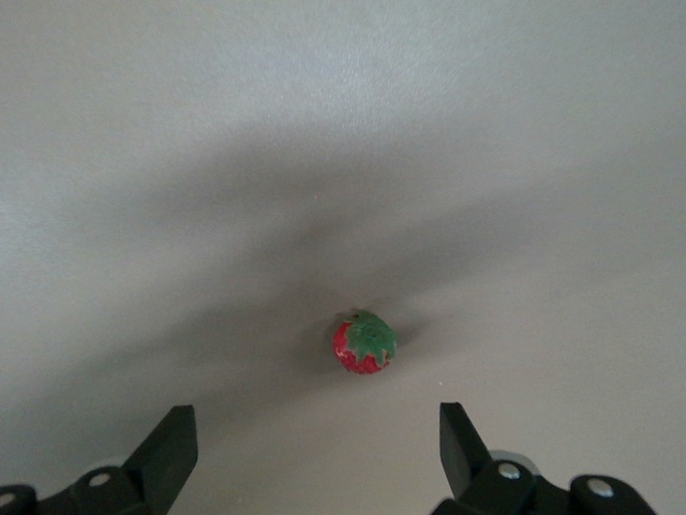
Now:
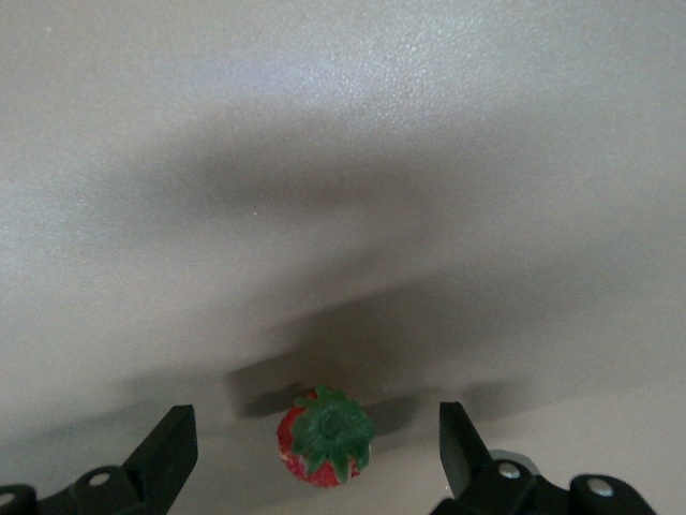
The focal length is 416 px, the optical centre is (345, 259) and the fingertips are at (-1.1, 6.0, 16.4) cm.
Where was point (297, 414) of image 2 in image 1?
[347, 326]
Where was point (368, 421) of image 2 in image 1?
[392, 329]
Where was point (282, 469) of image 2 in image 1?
[334, 363]
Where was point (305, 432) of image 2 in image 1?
[354, 336]
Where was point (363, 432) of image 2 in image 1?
[390, 336]
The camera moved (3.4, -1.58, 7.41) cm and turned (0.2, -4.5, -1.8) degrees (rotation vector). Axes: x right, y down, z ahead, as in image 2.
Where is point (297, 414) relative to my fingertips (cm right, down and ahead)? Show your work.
Same point in image 1: (347, 326)
Lens distortion: small
With the camera's turn undone = (347, 326) rotated by (-0.2, 4.5, 1.8) degrees = (378, 328)
Parallax in y = 328 - 414 = -86 px
Pixels from centre = 328 - 259 = 69 px
Depth = (focal length × move down - pixels from centre × move ahead) / parallax = (416 × (-1.58) - 69 × 7.41) / (-86) = (-657.28 - 511.29) / (-86) = -1168.57 / (-86) = 13.6 cm
Right of the camera = (x - centre x) × depth / focal length = (297 - 345) × 13.6 / 416 = -1.6 cm
Down from the camera = (y - centre y) × depth / focal length = (414 - 259) × 13.6 / 416 = 5.1 cm
Offset = (right, down, depth) - fingertips = (-1.6, 5.1, 13.6) - (-1.1, 6.0, 16.4) = (-0.5, -0.9, -2.8) cm
Between the fingers? maybe
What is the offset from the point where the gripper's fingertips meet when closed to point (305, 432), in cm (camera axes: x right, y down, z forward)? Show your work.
Same point in image 1: (354, 336)
Lens distortion: small
With the camera's turn undone = (354, 336) rotated by (-0.2, 4.5, 1.8) degrees = (384, 339)
Parallax in y = 339 - 432 = -93 px
Pixels from centre = 339 - 259 = 80 px
Depth = (focal length × move down - pixels from centre × move ahead) / parallax = (416 × (-1.58) - 80 × 7.41) / (-93) = (-657.28 - 592.8) / (-93) = -1250.08 / (-93) = 13.4 cm
Right of the camera = (x - centre x) × depth / focal length = (305 - 345) × 13.4 / 416 = -1.3 cm
Down from the camera = (y - centre y) × depth / focal length = (432 - 259) × 13.4 / 416 = 5.6 cm
Offset = (right, down, depth) - fingertips = (-1.3, 5.6, 13.4) - (-1.1, 6.0, 16.4) = (-0.2, -0.4, -3.0) cm
Between the fingers? maybe
